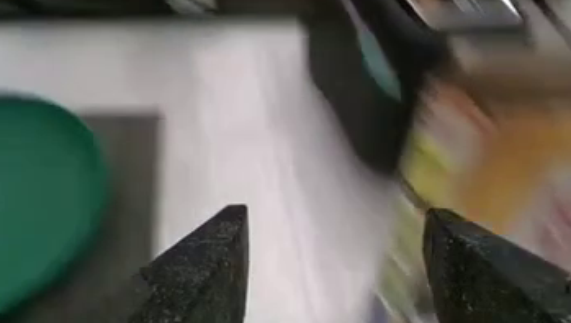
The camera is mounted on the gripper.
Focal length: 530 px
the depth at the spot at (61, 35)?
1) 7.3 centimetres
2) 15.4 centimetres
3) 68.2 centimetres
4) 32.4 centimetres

3

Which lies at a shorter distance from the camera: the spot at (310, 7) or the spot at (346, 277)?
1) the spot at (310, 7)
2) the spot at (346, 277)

2

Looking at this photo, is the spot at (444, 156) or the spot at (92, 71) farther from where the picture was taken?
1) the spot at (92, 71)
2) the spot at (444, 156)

1

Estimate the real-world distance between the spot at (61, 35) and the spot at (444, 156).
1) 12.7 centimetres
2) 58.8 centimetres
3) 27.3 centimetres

2

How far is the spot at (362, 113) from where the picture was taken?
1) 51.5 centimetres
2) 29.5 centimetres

1

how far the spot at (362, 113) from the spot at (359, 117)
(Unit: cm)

1.0 centimetres

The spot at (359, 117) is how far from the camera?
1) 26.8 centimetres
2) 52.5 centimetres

2

